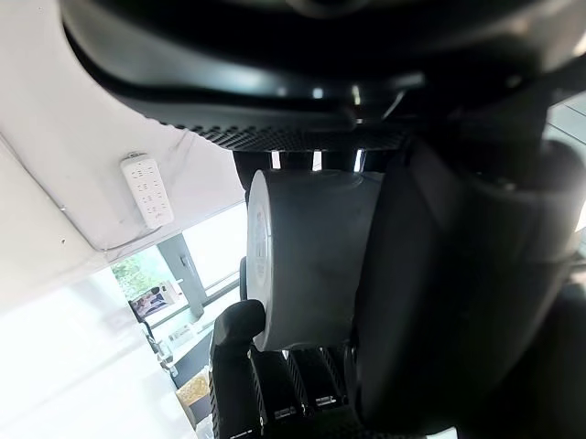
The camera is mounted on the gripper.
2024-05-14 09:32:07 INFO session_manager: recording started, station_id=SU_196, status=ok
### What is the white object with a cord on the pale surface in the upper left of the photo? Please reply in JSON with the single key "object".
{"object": "power strip"}

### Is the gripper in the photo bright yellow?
No, the gripper is black.

### Compare the depth of the spot at pixel (x=97, y=95) and the point seen at (x=302, y=266); which is closer to the camera?
point seen at (x=302, y=266)

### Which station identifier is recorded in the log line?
SU_196

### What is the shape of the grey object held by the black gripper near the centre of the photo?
The grey object is cylindrical.

